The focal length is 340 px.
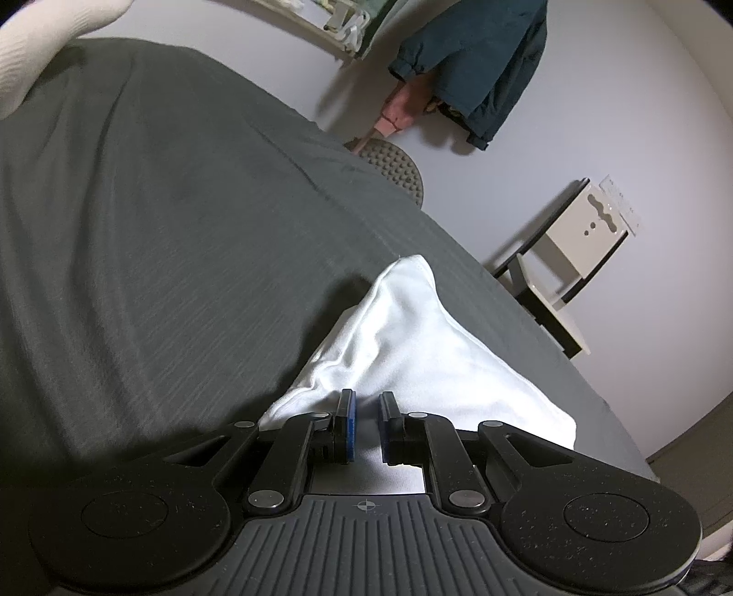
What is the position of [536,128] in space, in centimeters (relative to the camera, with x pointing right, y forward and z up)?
(75.4, 120.3, 84.5)

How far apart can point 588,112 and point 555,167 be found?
0.330 meters

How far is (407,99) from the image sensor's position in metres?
1.038

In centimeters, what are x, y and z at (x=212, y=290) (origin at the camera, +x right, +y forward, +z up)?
(-8.1, 17.1, 1.6)

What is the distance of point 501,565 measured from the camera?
0.145 ft

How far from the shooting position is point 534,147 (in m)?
1.252

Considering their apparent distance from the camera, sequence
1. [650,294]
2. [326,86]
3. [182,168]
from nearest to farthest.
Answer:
1. [182,168]
2. [326,86]
3. [650,294]

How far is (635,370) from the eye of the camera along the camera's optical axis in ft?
5.085

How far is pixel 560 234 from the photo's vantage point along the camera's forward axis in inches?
51.79

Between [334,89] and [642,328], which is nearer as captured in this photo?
[334,89]

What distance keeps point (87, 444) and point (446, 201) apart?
161.1 cm

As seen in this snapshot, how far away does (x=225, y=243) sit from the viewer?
198mm

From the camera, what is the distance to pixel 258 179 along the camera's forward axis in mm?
269

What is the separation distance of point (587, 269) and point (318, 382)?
1.621 m

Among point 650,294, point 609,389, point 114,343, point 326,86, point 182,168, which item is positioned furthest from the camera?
point 609,389

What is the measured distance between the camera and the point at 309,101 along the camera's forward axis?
3.405ft

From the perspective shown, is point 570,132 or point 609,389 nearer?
point 570,132

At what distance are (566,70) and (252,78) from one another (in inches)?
51.25

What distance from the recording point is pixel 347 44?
83.7cm

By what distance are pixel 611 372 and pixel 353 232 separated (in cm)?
197.1

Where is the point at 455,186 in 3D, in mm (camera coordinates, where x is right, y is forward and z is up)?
(413, 1459, 614)

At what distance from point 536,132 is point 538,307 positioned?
795 millimetres
